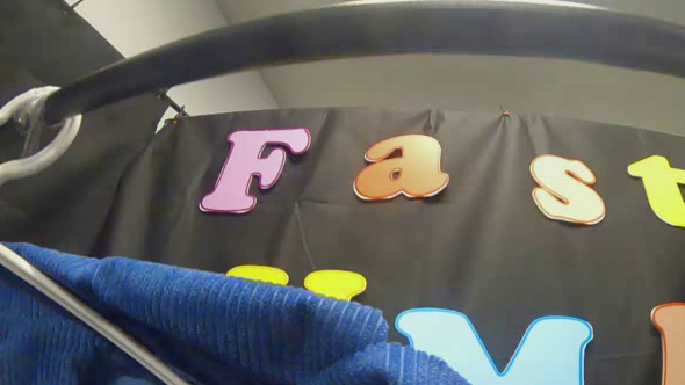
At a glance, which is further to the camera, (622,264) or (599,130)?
(599,130)

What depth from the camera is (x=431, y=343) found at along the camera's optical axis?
0.542 meters

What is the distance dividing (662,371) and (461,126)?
0.818 m

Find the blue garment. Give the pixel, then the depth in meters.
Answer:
(209, 322), 0.117 meters

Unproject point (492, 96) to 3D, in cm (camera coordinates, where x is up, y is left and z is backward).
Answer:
(71.9, -91.6, -215.5)

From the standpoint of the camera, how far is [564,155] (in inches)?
32.32

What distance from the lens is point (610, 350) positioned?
0.446 meters

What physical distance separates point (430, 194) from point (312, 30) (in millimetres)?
733

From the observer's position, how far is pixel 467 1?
3.00 inches

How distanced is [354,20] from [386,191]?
745 millimetres

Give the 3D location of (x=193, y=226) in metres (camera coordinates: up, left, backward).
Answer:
(-0.084, 0.374, -0.874)

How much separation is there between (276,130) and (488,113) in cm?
60.7

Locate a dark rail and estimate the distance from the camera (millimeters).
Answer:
[464,33], 78 millimeters

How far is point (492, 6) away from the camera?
7.4 cm

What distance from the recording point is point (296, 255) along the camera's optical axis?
0.742 metres

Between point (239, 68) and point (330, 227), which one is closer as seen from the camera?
point (239, 68)

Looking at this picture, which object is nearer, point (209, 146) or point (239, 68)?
point (239, 68)

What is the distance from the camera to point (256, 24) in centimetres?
9.3

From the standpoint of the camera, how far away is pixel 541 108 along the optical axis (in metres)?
2.079
